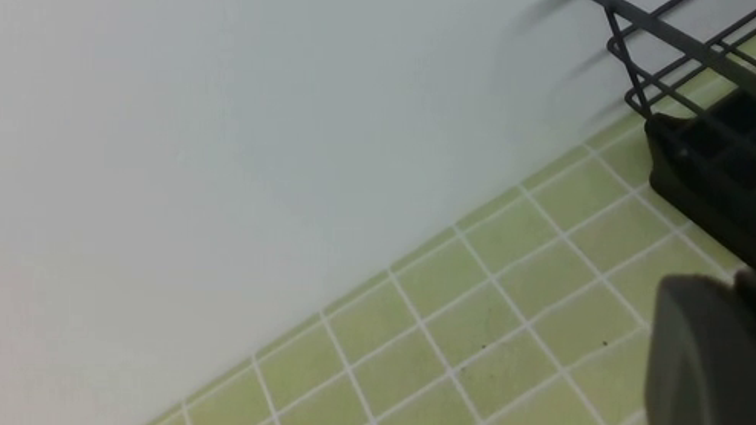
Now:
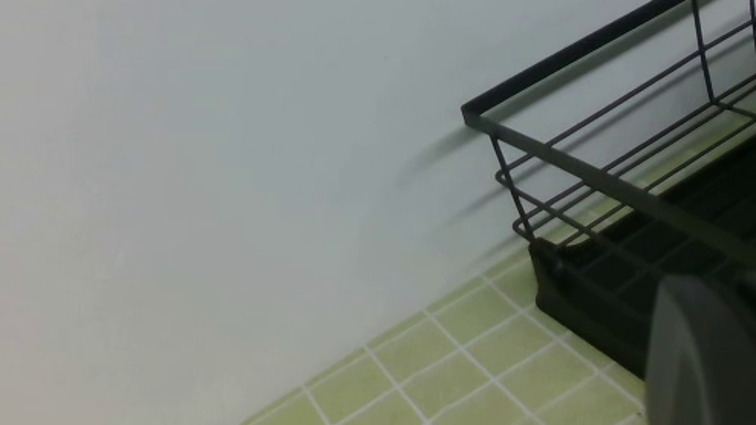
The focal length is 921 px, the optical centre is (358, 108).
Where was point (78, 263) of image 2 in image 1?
[133, 175]
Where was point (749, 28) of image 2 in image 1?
out of view
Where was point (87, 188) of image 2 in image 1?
[133, 98]
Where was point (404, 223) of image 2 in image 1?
[498, 100]
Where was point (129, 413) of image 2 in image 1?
[206, 310]
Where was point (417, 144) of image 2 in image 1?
[513, 13]
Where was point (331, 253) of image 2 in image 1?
[414, 138]
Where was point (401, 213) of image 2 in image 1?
[494, 89]
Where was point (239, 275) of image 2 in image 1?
[313, 170]
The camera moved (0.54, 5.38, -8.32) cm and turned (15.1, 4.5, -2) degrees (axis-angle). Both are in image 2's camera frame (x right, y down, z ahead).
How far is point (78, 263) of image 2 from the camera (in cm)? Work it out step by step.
Same point in image 1: (133, 175)
Lens distortion: small
Without the rotation = (133, 175) rotated by (-15.1, -4.5, 2) degrees = (32, 425)
Disparity in y = 425 - 263 = 162 px
Pixels from centre = 425 - 108 = 317 px
Depth = (focal length * move down - pixels from centre * move ahead) / disparity = (921 * 5.38 - 317 * (-8.32)) / 162 = (4954.98 - (-2637.44)) / 162 = 7592.42 / 162 = 46.9 cm
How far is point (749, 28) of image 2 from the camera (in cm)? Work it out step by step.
Same point in image 1: out of view, so can't triangulate
Depth: about 62.7 cm
